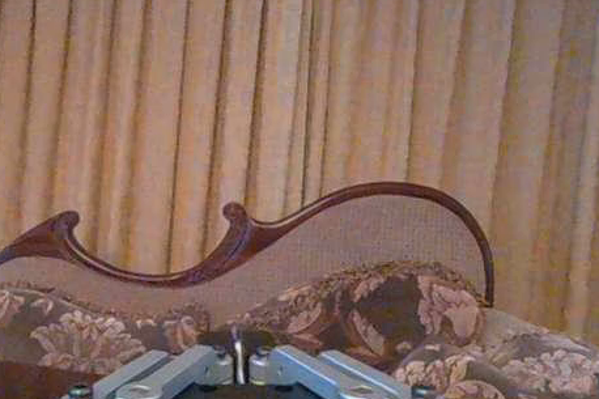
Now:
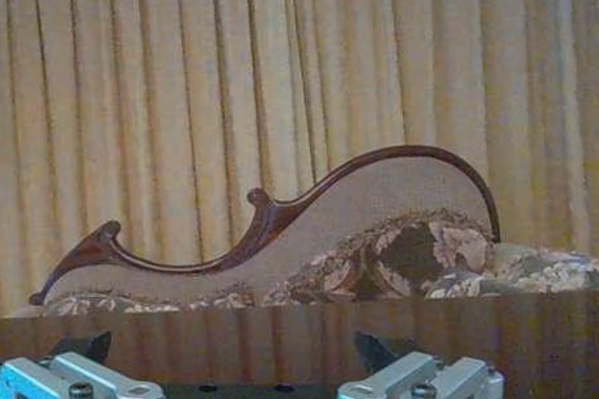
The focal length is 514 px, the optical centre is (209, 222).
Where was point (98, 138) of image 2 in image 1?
[78, 117]
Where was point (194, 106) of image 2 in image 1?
[186, 101]
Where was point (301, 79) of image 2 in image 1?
[306, 91]
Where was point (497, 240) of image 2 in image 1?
[490, 305]
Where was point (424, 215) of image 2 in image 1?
[414, 266]
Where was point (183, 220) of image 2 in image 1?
[154, 221]
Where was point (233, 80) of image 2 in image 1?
[233, 80]
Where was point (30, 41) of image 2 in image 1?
[22, 0]
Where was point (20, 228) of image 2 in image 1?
out of view
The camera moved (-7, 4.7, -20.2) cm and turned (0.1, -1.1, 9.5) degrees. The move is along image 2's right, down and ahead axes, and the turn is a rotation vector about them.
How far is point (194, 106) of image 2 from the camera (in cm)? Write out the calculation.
Same point in image 1: (186, 101)
Lens distortion: small
With the camera's turn undone = (186, 101) rotated by (-0.1, 1.1, -9.5) degrees = (176, 107)
Disparity in x = 176 − 194 = -18 px
Pixels from centre = 176 − 209 = -33 px
Depth = (focal length × move right − pixels from centre × move ahead) / disparity = (514 × (-7) − (-33) × (-20.2)) / (-18) = (-3598 − 666.6) / (-18) = -4264.6 / (-18) = 236.9 cm
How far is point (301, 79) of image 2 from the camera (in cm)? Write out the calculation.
Same point in image 1: (306, 91)
Lens distortion: small
With the camera's turn undone = (306, 91) rotated by (-0.1, 1.1, -9.5) degrees = (293, 76)
Disparity in x = 293 − 301 = -8 px, too small to triangulate
Depth by eye ≈ 231.3 cm
